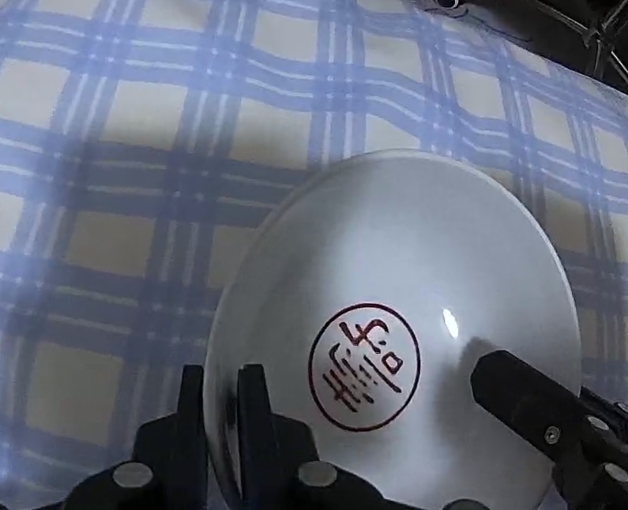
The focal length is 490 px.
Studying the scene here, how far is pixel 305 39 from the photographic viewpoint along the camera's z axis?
0.20 metres

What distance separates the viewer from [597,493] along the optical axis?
0.09m

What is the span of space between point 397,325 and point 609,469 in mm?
87

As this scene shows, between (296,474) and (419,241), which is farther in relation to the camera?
(419,241)

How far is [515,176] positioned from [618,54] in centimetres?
87.9

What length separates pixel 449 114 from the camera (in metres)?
0.21

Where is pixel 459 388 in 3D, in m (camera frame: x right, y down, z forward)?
(0.051, 0.045, 0.159)

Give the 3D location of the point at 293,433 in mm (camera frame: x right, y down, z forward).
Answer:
(-3, 36, 94)

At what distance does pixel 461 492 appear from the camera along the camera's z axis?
0.14 metres

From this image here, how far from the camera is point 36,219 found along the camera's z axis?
15.1 cm

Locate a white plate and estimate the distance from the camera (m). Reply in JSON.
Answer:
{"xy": [397, 294], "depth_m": 0.160}

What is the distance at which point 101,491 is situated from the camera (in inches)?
2.68

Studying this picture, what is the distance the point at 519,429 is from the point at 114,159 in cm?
16.3

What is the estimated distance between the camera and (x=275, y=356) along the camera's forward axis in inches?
5.68

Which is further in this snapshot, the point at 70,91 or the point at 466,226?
the point at 70,91

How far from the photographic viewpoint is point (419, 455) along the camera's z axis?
0.503 feet

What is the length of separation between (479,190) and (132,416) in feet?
0.41

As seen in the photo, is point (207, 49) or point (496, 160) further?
point (496, 160)
